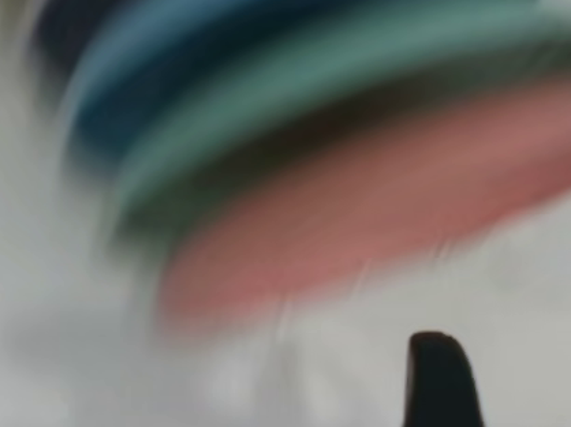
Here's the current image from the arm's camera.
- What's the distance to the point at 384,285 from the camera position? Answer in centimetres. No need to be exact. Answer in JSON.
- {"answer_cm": 38}
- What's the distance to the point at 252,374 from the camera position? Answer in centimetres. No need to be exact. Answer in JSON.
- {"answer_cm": 36}
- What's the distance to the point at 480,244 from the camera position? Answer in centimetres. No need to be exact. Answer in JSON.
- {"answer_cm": 38}
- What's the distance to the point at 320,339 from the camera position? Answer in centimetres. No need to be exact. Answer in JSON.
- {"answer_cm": 37}
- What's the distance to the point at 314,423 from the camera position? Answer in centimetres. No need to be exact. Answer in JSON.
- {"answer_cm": 36}
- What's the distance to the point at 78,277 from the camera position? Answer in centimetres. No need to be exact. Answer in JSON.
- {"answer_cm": 37}
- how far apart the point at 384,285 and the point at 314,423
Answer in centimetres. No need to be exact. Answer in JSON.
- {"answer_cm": 7}
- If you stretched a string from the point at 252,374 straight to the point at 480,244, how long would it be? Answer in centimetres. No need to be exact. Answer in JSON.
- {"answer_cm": 12}
